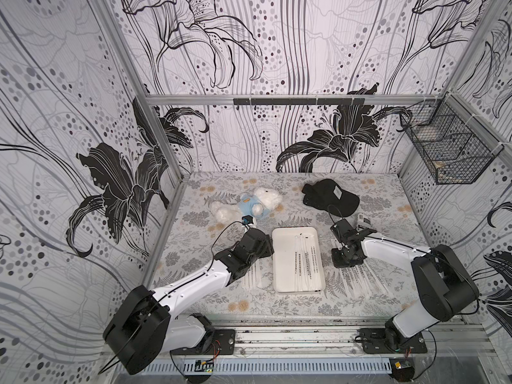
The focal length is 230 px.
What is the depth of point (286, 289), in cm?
85.8
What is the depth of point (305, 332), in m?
0.79
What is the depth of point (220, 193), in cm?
117.2
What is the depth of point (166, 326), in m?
0.52
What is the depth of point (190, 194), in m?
1.17
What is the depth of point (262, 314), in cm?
81.5
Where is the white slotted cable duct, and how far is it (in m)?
(350, 367), 0.712 m
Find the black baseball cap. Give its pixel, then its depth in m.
(326, 195), 1.074 m
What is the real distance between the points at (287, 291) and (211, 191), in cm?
62.2
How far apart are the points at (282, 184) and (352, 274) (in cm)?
54.6
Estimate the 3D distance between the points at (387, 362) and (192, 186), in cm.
107.6
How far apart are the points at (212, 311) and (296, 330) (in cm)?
29.8
